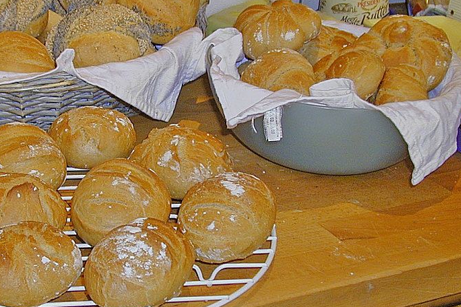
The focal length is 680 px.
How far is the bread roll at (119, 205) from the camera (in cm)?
78.5
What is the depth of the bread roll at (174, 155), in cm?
88.1
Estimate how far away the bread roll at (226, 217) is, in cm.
77.8
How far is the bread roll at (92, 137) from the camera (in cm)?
93.4
